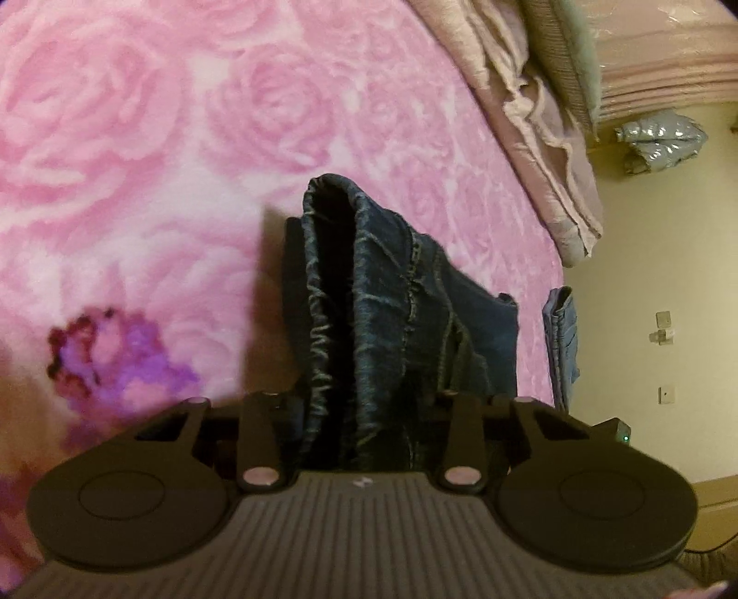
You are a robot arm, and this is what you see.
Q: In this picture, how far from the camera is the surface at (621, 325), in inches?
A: Close to 57.4 in.
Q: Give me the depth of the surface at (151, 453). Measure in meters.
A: About 0.060 m from the camera.
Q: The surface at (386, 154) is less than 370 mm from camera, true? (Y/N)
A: Y
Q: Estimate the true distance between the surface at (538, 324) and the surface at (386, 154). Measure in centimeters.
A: Just about 53.1 cm.
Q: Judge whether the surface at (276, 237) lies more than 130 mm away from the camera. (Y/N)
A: Y
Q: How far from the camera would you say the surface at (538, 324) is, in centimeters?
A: About 63.6 cm from the camera.
